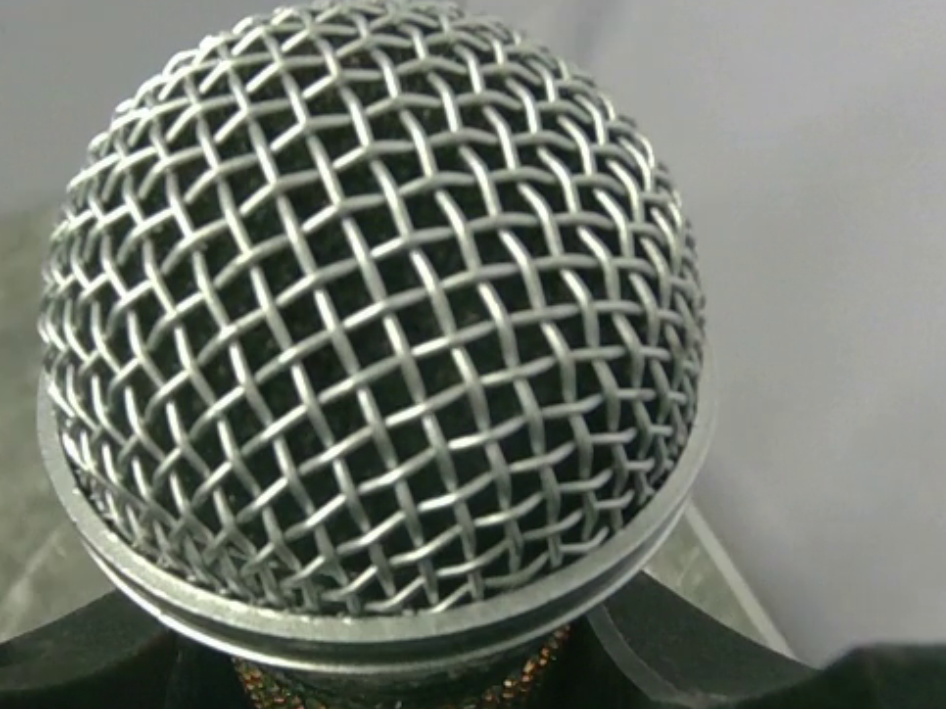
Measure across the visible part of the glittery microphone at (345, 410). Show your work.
True size ≈ 6.3 cm
Opposite edges: (227, 654), (525, 41)
Apparent size = √((525 - 227)² + (654 - 41)²) = 682 px
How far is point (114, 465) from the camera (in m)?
0.072
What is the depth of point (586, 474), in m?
0.072
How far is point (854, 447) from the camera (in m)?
0.428
